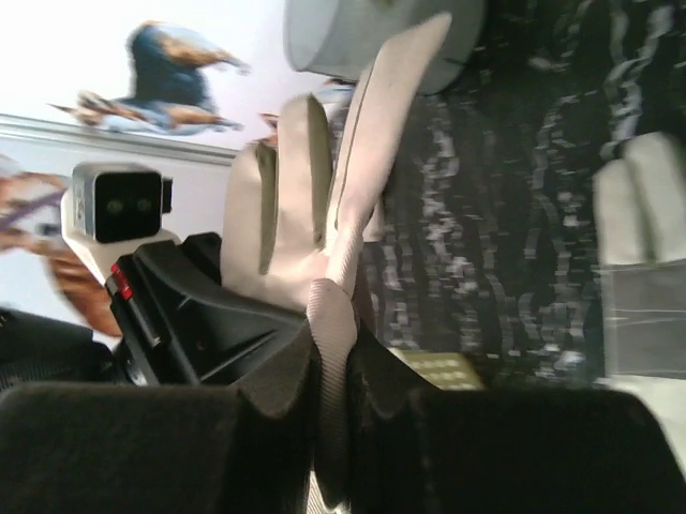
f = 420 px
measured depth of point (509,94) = 40 centimeters
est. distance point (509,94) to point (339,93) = 41 centimeters
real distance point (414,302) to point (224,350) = 34 centimeters
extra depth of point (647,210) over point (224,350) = 7 centimeters
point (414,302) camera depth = 52 centimeters
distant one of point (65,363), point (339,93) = Point (339,93)
